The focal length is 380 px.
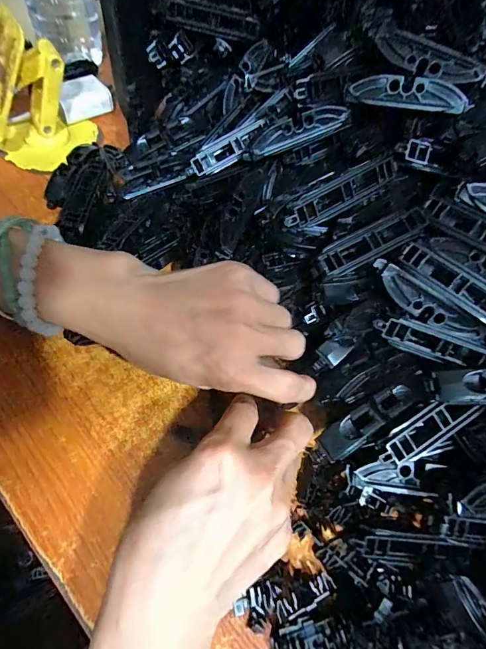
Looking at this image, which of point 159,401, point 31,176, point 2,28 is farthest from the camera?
point 31,176

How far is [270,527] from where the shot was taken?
0.170 metres

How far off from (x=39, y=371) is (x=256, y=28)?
0.330m

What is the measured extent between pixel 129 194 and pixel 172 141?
58 mm

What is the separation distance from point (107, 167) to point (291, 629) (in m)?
0.339

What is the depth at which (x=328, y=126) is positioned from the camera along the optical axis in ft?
0.901

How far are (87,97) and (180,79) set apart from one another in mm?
115

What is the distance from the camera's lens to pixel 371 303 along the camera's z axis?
24.4cm

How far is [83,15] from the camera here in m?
0.402

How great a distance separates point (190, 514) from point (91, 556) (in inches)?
3.61

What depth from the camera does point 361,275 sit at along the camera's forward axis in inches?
9.20

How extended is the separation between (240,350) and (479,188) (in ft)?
0.596

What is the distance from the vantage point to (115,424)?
24.6cm

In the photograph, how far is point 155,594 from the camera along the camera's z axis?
0.155 meters

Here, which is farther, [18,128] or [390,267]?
[18,128]

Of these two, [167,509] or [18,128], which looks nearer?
[167,509]

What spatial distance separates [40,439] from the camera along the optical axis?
0.235m

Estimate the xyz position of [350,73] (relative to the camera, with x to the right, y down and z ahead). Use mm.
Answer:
(76, -178, 270)

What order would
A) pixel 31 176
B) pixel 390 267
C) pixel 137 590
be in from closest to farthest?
1. pixel 137 590
2. pixel 390 267
3. pixel 31 176

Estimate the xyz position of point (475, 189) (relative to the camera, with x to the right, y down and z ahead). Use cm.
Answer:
(14.4, -8.4, 23.6)

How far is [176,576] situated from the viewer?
0.516 feet

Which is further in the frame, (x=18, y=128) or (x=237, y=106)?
(x=18, y=128)

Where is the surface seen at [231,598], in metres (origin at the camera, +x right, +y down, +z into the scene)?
(-0.005, 0.120, 0.166)
